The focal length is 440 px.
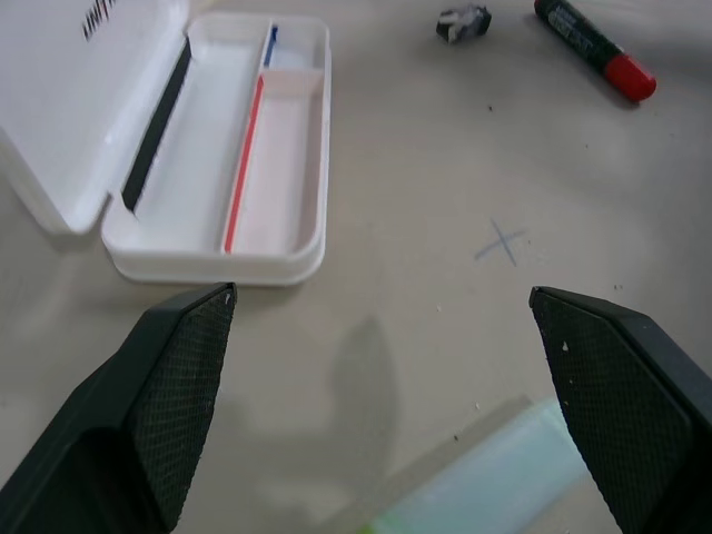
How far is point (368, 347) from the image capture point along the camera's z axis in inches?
6.35

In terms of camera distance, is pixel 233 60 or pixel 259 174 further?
pixel 233 60

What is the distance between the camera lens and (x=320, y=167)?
202 mm

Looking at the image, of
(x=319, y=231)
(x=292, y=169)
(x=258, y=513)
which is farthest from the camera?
(x=292, y=169)

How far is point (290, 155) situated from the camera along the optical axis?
0.717ft

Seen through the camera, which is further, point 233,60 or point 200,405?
point 233,60

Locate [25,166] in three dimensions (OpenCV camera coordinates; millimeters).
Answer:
(-110, -35, 145)

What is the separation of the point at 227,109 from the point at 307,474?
0.627 ft

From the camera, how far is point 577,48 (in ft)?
0.945

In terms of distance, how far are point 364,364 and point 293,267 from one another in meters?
0.047

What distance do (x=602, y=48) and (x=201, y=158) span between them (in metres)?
0.256

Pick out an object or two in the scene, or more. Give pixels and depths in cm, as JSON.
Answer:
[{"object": "faint pencilled cross", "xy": [501, 239], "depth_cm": 19.4}]

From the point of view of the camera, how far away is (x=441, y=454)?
0.140 m

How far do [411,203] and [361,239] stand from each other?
33 mm

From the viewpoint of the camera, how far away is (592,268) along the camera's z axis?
0.185 meters

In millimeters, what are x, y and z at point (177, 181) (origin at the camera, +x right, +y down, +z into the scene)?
(-83, -41, 204)

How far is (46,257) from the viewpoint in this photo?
0.175 metres

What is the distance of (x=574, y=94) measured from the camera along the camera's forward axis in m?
0.262
